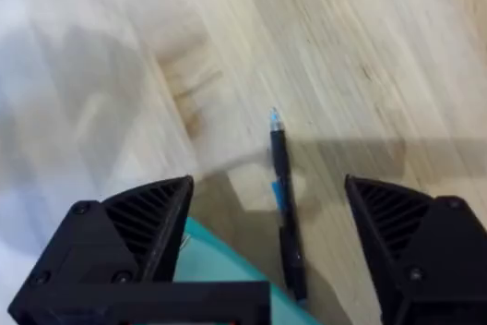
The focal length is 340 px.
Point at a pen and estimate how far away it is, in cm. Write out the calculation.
Position in the image: (291, 248)
Edges: (273, 108), (297, 301)
Apparent size = sqrt((297 - 273)^2 + (301 - 108)^2) = 194 px
True size ≈ 14.7 cm
Distance from the camera = focal length * true size / apparent size = 340 * 14.7 / 194 = 25.8 cm
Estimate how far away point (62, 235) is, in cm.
14.8
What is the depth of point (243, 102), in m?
0.267
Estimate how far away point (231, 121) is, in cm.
26.8
